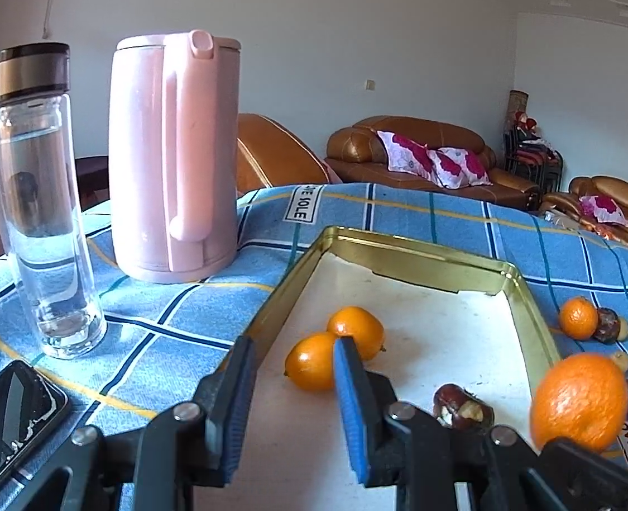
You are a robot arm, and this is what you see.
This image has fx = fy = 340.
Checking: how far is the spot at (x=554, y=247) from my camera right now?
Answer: 36 centimeters.
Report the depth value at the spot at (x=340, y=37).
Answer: 236 centimeters.
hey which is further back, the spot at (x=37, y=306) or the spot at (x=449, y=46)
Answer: The spot at (x=449, y=46).
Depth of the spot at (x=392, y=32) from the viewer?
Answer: 254 centimeters.
